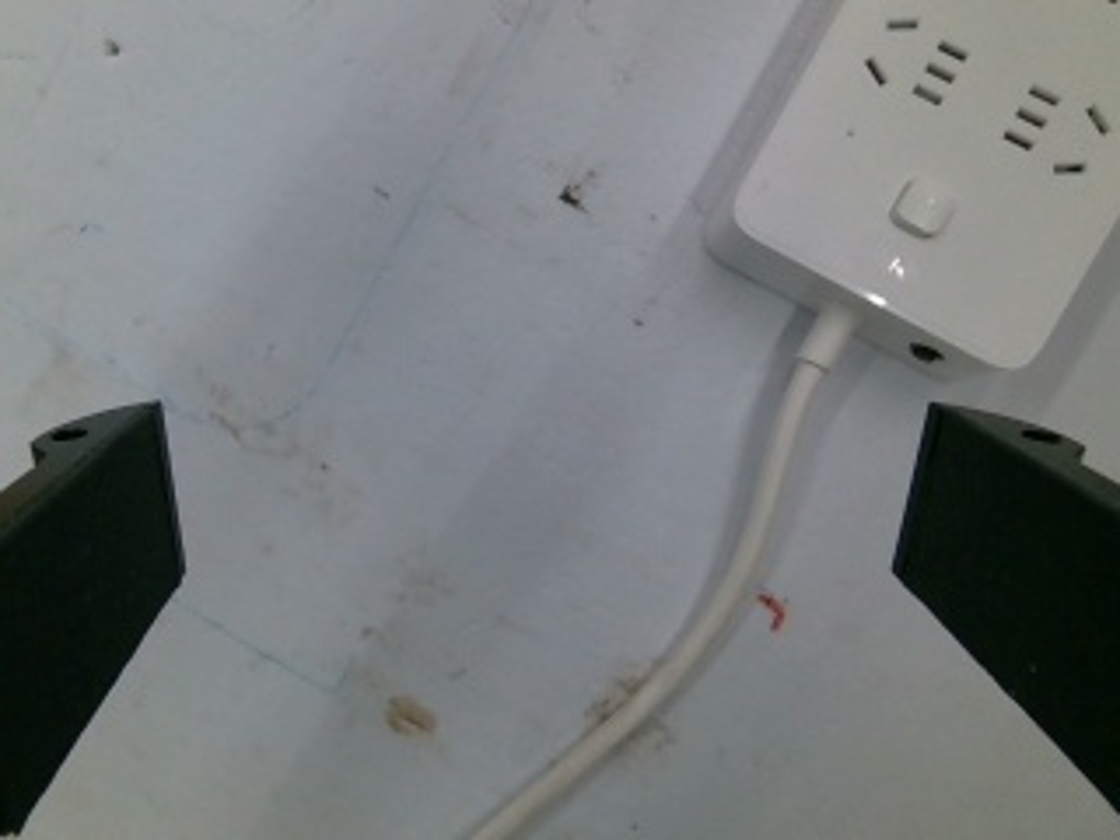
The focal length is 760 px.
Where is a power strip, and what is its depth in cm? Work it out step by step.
Pixel: (978, 117)
Edge pixels: (818, 48), (1116, 218)
Size in the image = √((1116 - 818)² + (218 - 48)²) = 343 px
Physical size ≈ 8.6 cm
Distance = focal length · physical size / size in the image = 760 · 8.6 / 343 = 19.1 cm
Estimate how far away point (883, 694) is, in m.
0.22
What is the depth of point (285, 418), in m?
0.24
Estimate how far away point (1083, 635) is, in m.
0.07
